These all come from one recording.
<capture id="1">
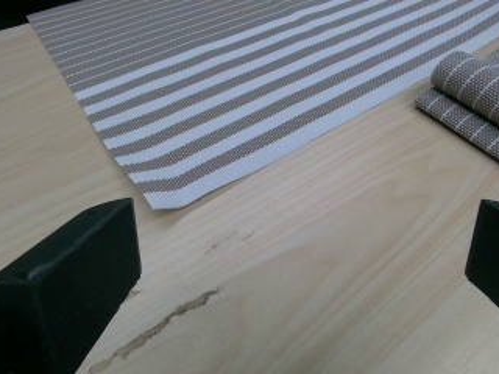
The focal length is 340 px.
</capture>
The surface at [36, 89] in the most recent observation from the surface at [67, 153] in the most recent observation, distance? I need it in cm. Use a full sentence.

The real-world distance between the surface at [36, 89] in the most recent observation and the surface at [67, 153] in the most recent observation is approximately 9 centimeters.

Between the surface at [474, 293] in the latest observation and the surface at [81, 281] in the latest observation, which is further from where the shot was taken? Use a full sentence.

Of the surface at [81, 281] in the latest observation and the surface at [474, 293] in the latest observation, the camera is farther from the surface at [474, 293] in the latest observation.

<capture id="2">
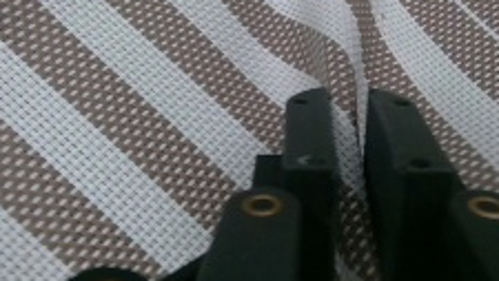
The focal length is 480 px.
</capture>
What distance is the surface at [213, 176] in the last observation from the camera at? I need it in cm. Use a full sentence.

The z-distance from the camera to the surface at [213, 176] in the last observation is 11 centimeters.

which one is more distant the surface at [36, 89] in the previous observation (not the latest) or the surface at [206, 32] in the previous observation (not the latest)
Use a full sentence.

Of the surface at [36, 89] in the previous observation (not the latest) and the surface at [206, 32] in the previous observation (not the latest), the more remote from the camera is the surface at [206, 32] in the previous observation (not the latest).

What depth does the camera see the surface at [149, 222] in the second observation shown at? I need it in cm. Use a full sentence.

The distance from the camera to the surface at [149, 222] in the second observation shown is 10 centimeters.

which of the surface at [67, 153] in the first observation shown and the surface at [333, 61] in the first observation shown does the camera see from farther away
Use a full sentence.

Between the surface at [67, 153] in the first observation shown and the surface at [333, 61] in the first observation shown, the one lying at greater depth is the surface at [333, 61] in the first observation shown.

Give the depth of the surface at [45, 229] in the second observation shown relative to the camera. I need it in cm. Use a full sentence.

The surface at [45, 229] in the second observation shown appears at a camera distance of 10 centimeters.

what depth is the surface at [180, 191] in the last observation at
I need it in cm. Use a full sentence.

From where the picture was taken, the surface at [180, 191] in the last observation is about 11 centimeters away.

